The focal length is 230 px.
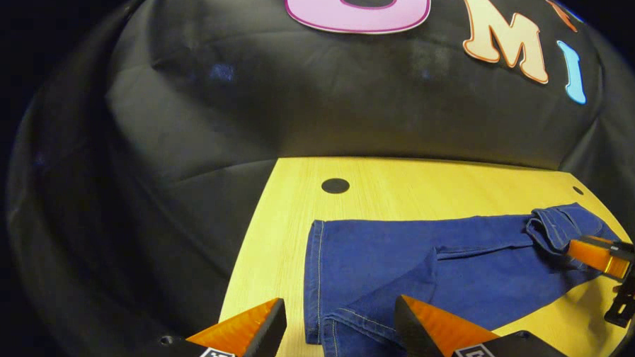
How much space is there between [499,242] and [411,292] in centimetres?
20.3

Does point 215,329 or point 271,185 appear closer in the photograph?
point 215,329

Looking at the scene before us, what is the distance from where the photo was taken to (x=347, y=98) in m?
0.444

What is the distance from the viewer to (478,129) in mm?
463

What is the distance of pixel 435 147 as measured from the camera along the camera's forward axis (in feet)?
1.687

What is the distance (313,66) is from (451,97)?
0.306 metres

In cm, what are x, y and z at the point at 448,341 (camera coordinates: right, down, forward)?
(5.9, 8.3, 6.4)

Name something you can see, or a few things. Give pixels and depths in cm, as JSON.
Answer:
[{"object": "yellow table", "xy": [381, 191], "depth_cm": 43.6}, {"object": "cuffs", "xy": [349, 339], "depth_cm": 16.7}]

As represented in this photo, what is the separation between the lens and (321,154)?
1.774ft

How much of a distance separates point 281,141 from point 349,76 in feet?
0.721

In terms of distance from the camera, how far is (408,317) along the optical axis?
10.0 centimetres

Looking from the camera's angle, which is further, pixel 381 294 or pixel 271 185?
pixel 271 185

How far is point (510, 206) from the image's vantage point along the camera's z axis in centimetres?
36.7

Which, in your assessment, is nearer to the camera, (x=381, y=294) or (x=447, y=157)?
(x=381, y=294)

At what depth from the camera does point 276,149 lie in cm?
52.5

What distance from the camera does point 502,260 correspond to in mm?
233

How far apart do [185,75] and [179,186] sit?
32.4cm

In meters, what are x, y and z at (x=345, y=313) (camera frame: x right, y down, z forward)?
(0.026, 0.157, 0.194)
